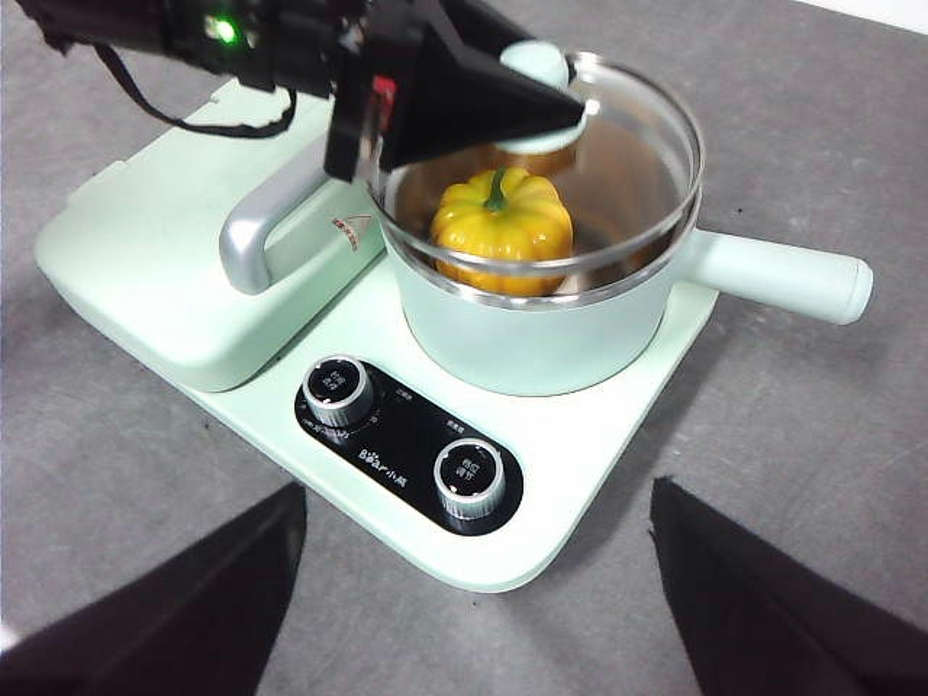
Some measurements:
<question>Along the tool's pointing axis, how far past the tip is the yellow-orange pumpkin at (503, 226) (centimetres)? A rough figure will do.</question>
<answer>24 centimetres</answer>
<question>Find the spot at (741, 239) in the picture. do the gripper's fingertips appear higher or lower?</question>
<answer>lower</answer>
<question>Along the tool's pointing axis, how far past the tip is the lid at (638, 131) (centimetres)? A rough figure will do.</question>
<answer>24 centimetres</answer>
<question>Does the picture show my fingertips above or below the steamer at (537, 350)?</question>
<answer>below</answer>
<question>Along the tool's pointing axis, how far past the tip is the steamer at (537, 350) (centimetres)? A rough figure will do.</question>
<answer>18 centimetres</answer>
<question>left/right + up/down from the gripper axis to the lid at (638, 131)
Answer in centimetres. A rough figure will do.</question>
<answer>8 centimetres right, 5 centimetres up</answer>
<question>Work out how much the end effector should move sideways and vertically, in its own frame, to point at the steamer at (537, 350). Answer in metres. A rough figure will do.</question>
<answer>0.03 metres right, 0.04 metres down</answer>
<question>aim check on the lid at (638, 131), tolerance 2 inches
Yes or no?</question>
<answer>no</answer>
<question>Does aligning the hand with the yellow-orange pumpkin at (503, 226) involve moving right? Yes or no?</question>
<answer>yes</answer>
